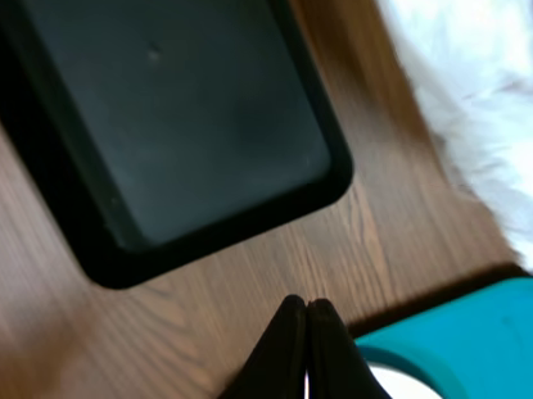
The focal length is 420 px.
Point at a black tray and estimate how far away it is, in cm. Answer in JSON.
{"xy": [129, 35], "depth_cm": 27.4}
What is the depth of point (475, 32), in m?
0.221
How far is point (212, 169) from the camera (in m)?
0.294
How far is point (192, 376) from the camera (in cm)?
32.2
